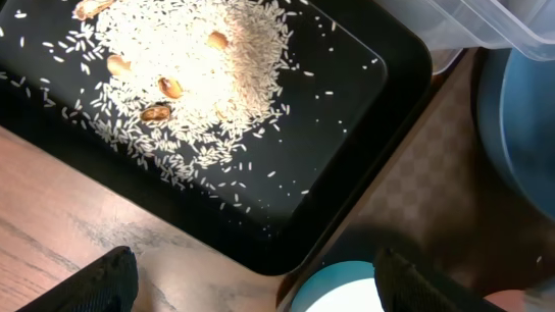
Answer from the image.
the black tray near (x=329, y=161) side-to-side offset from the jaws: Right 5.9 centimetres.
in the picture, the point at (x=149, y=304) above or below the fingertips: Below.
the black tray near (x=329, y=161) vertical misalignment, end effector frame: Down 5.2 centimetres.
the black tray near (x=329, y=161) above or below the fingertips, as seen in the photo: Above.
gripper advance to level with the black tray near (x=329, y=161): 15.4 centimetres.
